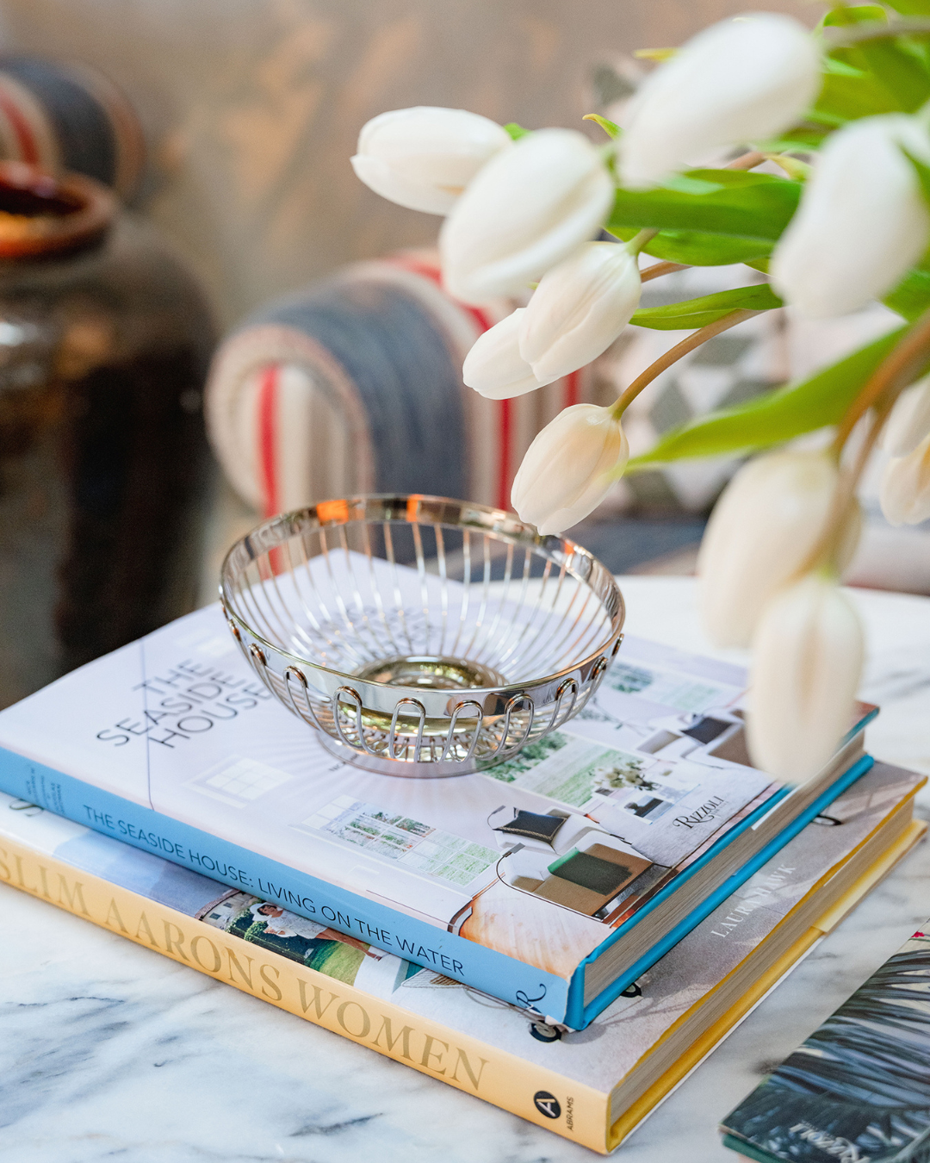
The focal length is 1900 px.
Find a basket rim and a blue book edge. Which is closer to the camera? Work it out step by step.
Basket rim: pixel (411, 517), depth ≈ 92.9 cm
Blue book edge: pixel (708, 904), depth ≈ 78.3 cm
Depths: 78.3 < 92.9
Closer to the camera: blue book edge
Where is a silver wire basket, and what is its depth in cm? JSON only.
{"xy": [422, 627], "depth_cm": 95.8}
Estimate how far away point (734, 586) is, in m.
0.566
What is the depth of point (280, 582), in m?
0.969
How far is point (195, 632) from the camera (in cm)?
93.2
